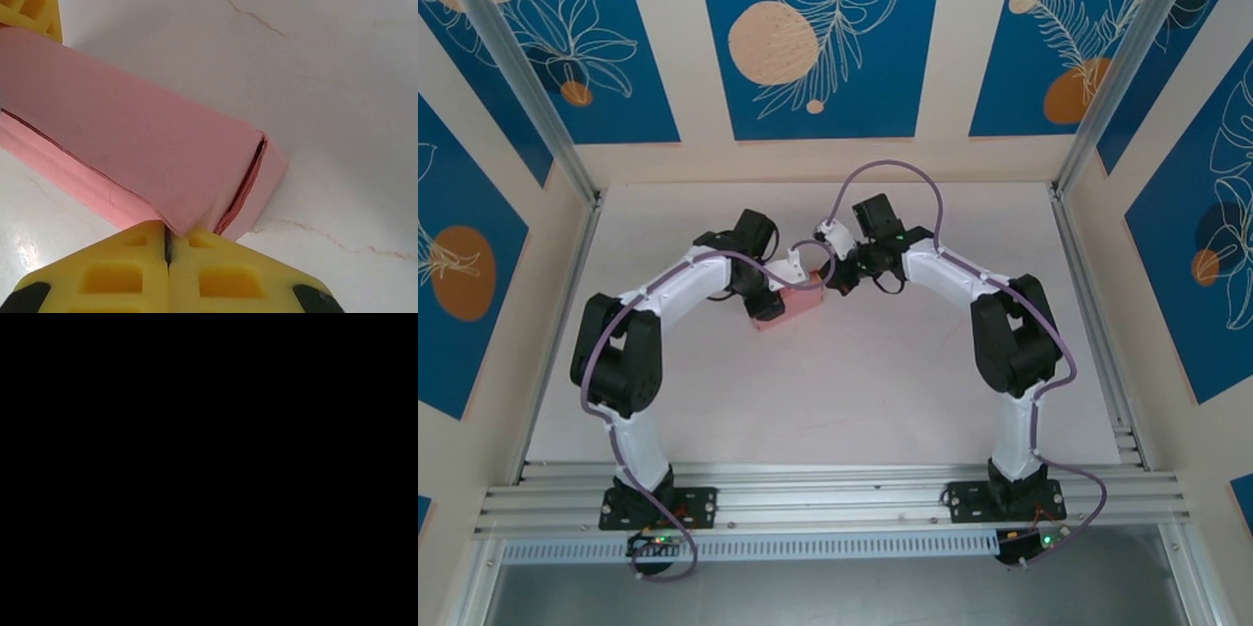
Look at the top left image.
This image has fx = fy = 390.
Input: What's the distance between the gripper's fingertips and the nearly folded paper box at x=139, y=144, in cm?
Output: About 2.5 cm
